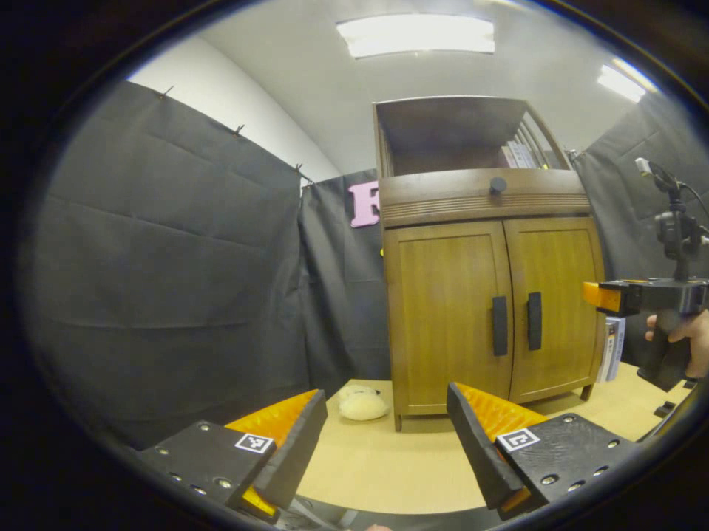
Q: Order the spot at (321,138) and the wooden shoe cabinet at (489,295) by distance to the camera: which is closest?
A: The wooden shoe cabinet at (489,295).
Q: Not the pixel distance, the real one: how far is the spot at (272,241) from the wooden shoe cabinet at (489,295)?
A: 1.28 m.
Q: How far is the spot at (321,138) from the spot at (542,178)?
A: 3.02 m.
Q: What's the camera's distance to the spot at (360,426)?
A: 0.61 m.
